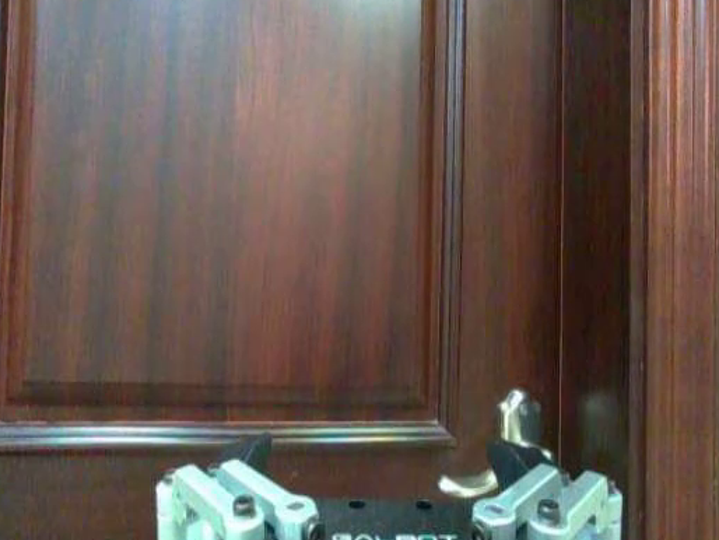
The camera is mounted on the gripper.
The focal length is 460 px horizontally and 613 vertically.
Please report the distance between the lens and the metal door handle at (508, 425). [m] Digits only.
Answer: 0.455
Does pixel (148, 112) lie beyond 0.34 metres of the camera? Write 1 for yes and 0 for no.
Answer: 1
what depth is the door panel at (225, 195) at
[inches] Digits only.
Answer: 17.0
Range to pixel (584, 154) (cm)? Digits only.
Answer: 45.6
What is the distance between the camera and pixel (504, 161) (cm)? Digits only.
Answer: 48.1
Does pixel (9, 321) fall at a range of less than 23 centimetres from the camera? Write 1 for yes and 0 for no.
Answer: 0
